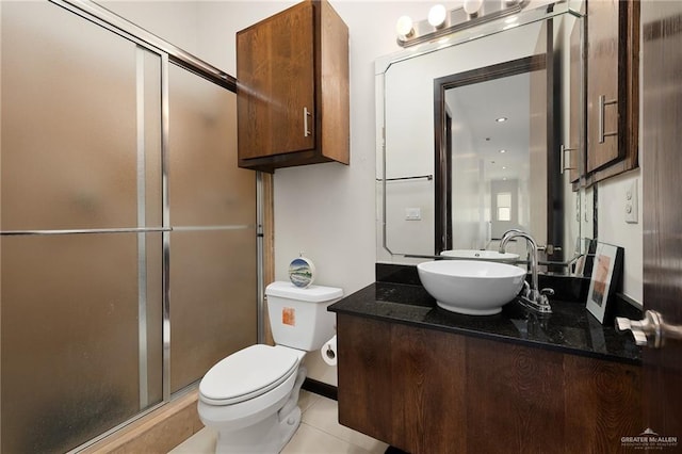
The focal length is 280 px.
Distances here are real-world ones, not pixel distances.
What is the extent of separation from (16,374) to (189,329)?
0.66 meters

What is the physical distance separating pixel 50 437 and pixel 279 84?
1.87m

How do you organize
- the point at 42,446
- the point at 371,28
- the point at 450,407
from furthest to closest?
the point at 371,28, the point at 42,446, the point at 450,407

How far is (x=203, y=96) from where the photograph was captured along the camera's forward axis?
5.58 ft

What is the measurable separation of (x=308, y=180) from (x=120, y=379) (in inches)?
55.8

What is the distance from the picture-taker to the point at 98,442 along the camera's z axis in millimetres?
1227

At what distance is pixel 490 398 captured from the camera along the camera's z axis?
2.83 ft

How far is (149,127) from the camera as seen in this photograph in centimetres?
143

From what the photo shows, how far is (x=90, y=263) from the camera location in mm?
1229

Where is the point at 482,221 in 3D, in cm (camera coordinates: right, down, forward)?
(70, -3, 138)

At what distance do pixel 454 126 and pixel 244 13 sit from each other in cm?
181

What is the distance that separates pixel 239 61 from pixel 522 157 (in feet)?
5.36

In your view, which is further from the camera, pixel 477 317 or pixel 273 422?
pixel 273 422

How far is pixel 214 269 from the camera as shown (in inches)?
69.3

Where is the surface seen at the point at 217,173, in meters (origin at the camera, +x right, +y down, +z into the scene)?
(-0.79, -0.34, 1.78)

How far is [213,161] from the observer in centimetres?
176

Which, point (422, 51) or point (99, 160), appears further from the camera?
point (422, 51)

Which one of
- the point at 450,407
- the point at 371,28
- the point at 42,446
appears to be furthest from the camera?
the point at 371,28

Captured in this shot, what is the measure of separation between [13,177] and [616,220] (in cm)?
218

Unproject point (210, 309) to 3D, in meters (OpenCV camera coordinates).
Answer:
(-0.81, 0.51, 1.74)

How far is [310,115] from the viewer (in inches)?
56.7

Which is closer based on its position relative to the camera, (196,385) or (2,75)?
(2,75)

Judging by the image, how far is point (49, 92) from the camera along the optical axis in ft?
3.69
